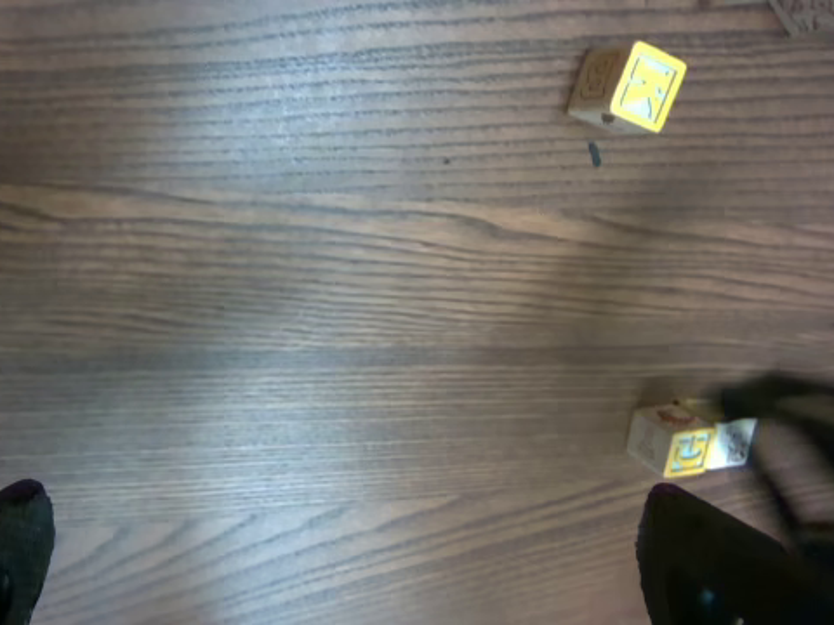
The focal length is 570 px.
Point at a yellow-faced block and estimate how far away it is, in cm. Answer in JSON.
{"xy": [631, 77], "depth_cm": 23.3}
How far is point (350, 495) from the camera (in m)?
0.302
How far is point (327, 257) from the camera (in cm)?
25.7
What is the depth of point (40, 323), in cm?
23.4
